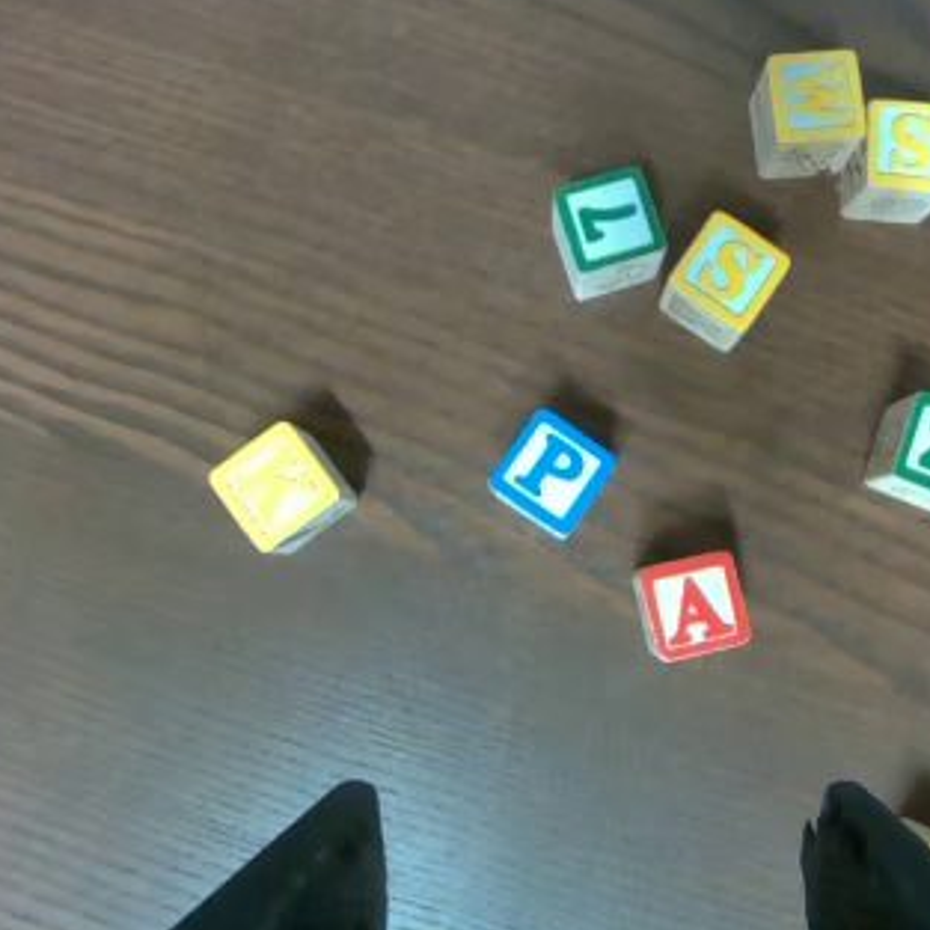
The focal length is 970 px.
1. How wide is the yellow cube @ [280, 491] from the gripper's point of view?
3.3 centimetres.
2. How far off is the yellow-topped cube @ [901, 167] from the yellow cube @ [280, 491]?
22.5 centimetres.
